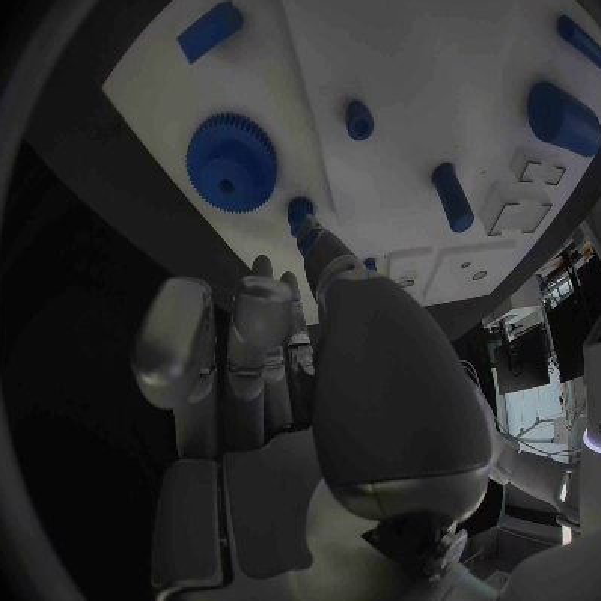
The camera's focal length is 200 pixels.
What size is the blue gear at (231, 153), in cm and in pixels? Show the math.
Actual span ≈ 5.5 cm
Edge pixels: (231, 113), (231, 213)
Span in the image = 213 - 113 = 100 px
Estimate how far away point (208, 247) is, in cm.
19.1
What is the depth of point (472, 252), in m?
0.206
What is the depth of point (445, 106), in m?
0.079
